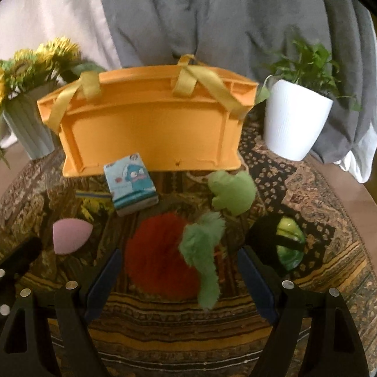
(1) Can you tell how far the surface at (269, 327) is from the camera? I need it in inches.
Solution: 4.6 in, roughly.
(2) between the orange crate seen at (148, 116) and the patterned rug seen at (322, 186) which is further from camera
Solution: That's the patterned rug.
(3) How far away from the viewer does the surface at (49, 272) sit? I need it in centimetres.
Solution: Estimated at 13.8 cm.
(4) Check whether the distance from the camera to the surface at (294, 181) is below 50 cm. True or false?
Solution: true
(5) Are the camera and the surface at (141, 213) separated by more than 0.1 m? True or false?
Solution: true
